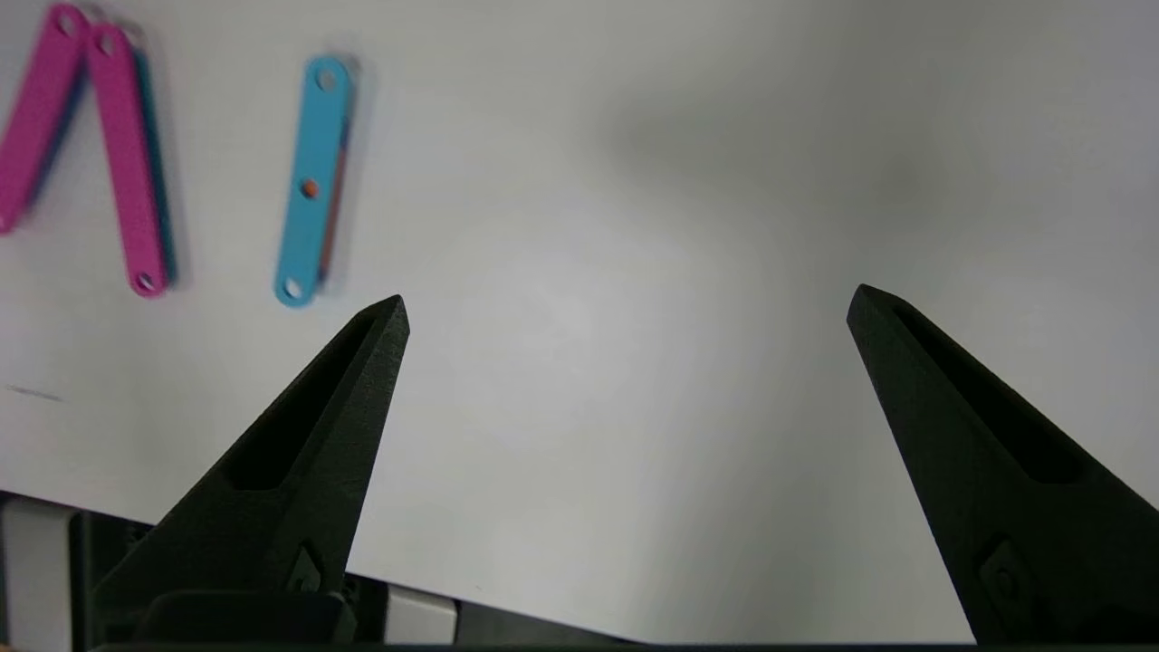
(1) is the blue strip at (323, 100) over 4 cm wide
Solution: Nope.
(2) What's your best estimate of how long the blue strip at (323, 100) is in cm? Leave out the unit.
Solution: 11.8
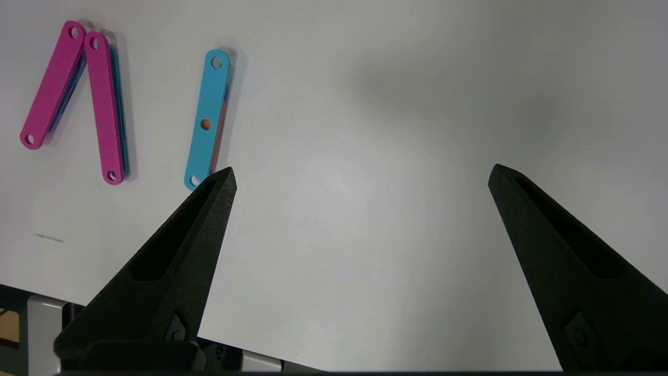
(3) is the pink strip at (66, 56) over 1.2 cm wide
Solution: Yep.
